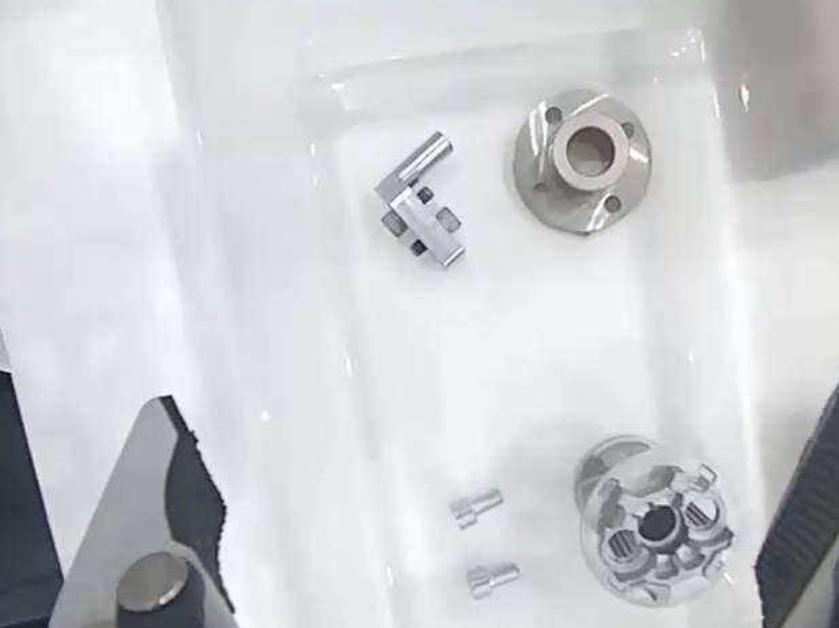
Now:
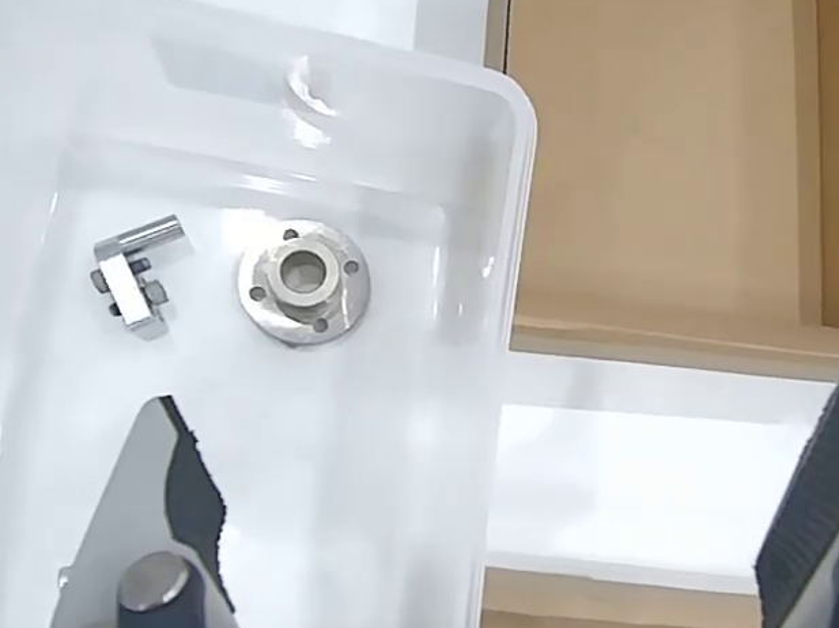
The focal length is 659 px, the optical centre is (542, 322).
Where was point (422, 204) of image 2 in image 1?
[677, 35]
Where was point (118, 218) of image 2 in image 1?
[384, 151]
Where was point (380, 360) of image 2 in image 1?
[679, 224]
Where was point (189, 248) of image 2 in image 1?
[459, 161]
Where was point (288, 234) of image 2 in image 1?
[551, 114]
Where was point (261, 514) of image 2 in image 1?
[609, 406]
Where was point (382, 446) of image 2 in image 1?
[706, 312]
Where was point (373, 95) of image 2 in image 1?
out of view
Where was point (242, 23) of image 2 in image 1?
out of view
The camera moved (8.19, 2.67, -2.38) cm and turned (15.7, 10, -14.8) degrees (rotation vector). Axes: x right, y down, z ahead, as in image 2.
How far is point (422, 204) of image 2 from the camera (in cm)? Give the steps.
Match in image 1: (677, 35)
Lens distortion: small
Corrected for the turn = (677, 35) rotated by (-15.7, -10, 14.8) degrees = (596, 259)
Shift in x = 596 − 422 = 174 px
Pixels from centre = 596 − 542 = 54 px
Depth = (focal length × move right − pixels from centre × move ahead) ÷ shift = (659 × 8.19 − 54 × (-2.38)) ÷ 174 = (5397.21 − (-128.52)) ÷ 174 = 5525.73 ÷ 174 = 31.8 cm
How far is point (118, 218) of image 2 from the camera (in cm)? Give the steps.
Match in image 1: (384, 151)
Lens distortion: small
Corrected for the turn = (384, 151) rotated by (-15.7, -10, 14.8) degrees = (293, 280)
Shift in x = 293 − 118 = 175 px
Pixels from centre = 293 − 542 = -249 px
Depth = (focal length × move right − pixels from centre × move ahead) ÷ shift = (659 × 8.19 − (-249) × (-2.38)) ÷ 175 = (5397.21 − 592.62) ÷ 175 = 4804.59 ÷ 175 = 27.5 cm
